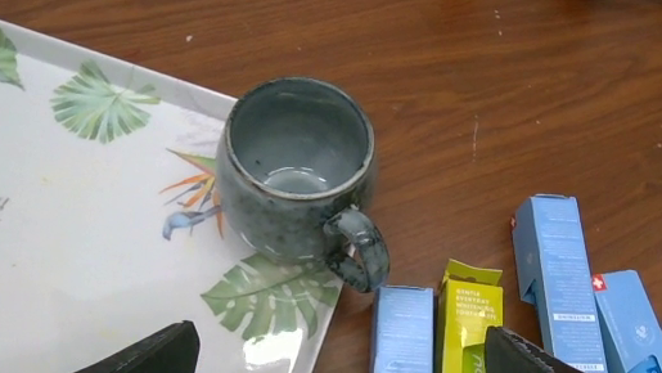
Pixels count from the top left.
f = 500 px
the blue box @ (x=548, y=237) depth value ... 32.5 centimetres
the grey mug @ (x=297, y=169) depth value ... 34.8 centimetres
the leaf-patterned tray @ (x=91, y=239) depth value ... 31.8 centimetres
